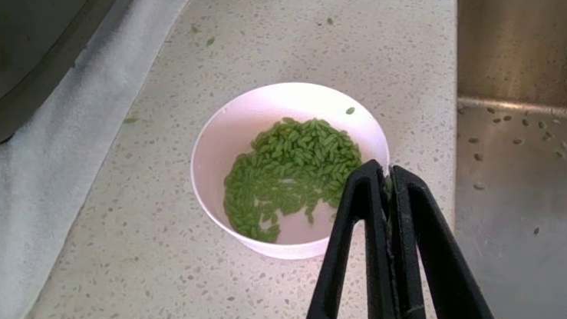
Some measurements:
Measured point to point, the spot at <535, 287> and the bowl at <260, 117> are 377 millimeters apart.
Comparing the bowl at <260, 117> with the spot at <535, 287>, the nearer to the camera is the bowl at <260, 117>.
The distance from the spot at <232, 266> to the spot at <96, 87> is 186 millimeters.
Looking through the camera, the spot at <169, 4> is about 453 millimeters away.
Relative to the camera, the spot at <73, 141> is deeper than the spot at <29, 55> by 64 millimeters.
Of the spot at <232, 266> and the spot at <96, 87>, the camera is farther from the spot at <96, 87>.
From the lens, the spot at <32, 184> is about 356 millimeters away.
